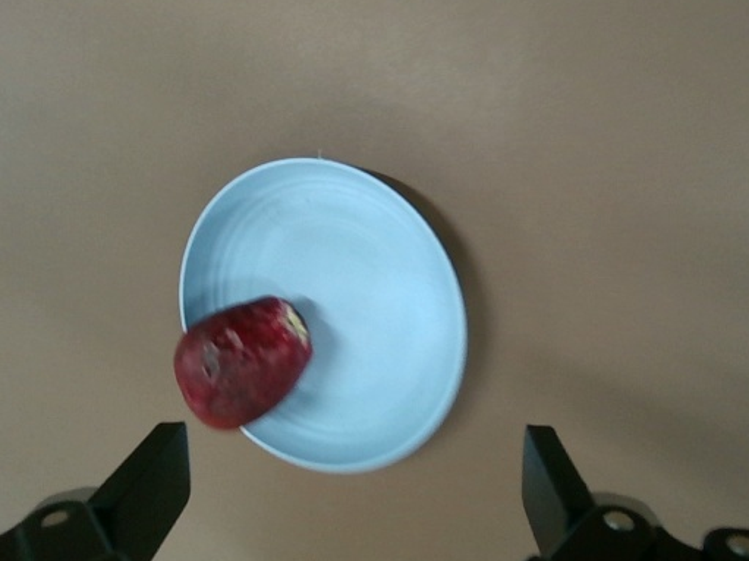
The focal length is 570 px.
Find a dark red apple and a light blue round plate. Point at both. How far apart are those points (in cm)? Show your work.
Dark red apple: at (242, 358), depth ≈ 33.2 cm
Light blue round plate: at (314, 233), depth ≈ 36.8 cm
Difference in the image plane ≈ 8.2 cm
Depth difference = 36.8 − 33.2 = 3.6 cm
Distance = √(difference in the image plane² + depth difference²) = √(8.2² + 3.6²) = 9.0 cm
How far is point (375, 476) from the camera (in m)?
0.381
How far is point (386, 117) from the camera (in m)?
0.344
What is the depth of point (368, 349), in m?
0.364
